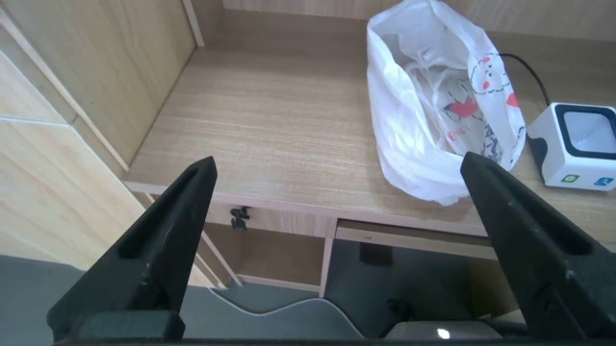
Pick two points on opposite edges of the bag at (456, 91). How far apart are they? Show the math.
Physical size ≈ 19.0 cm
Edges: (372, 121), (506, 75)
Apparent size = √((506 - 372)² + (121 - 75)²) = 142 px
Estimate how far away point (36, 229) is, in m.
0.71
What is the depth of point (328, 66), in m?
0.59
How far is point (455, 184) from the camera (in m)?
0.38
